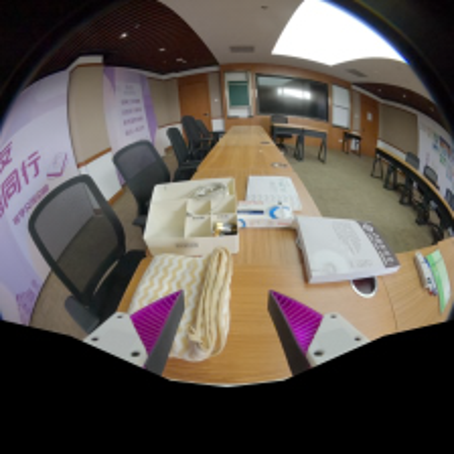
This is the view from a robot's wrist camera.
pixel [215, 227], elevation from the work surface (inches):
2.2
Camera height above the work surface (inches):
11.5
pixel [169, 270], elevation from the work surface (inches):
2.6
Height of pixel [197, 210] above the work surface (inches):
2.8
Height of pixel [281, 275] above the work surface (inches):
0.0
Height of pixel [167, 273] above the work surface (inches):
2.6
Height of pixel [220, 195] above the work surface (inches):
3.6
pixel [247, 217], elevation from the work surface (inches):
1.1
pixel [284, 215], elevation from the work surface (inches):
1.3
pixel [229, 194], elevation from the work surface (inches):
3.6
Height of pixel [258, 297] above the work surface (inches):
0.0
